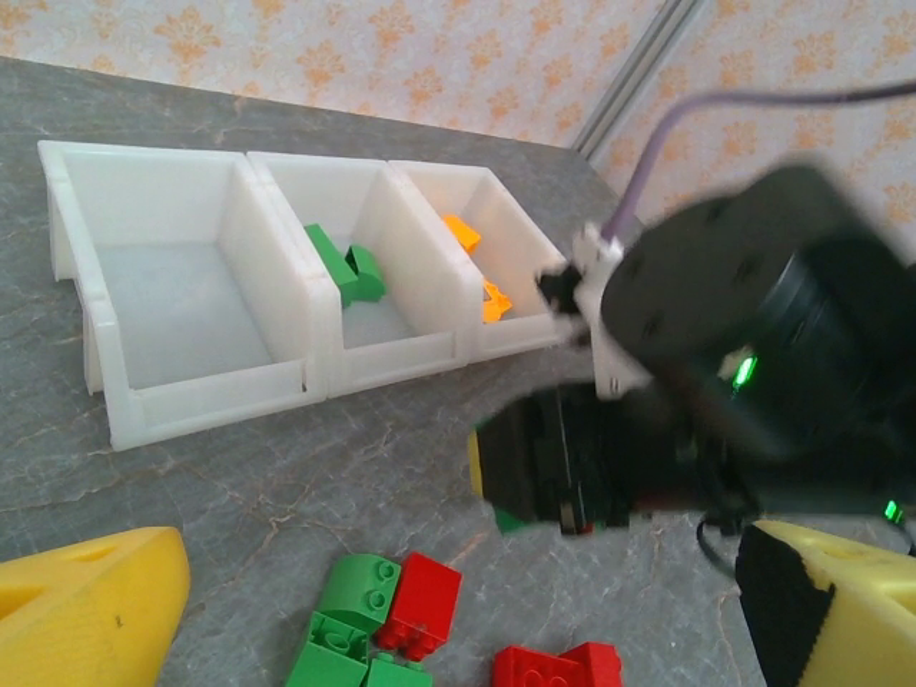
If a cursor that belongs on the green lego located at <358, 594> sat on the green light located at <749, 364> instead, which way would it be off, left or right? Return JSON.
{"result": "right"}

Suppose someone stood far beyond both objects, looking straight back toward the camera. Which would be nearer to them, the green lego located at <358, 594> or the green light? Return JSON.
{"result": "the green lego"}

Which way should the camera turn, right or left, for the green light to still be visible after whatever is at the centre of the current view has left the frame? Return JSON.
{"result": "right"}

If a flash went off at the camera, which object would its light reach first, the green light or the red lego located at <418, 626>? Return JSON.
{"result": "the green light"}

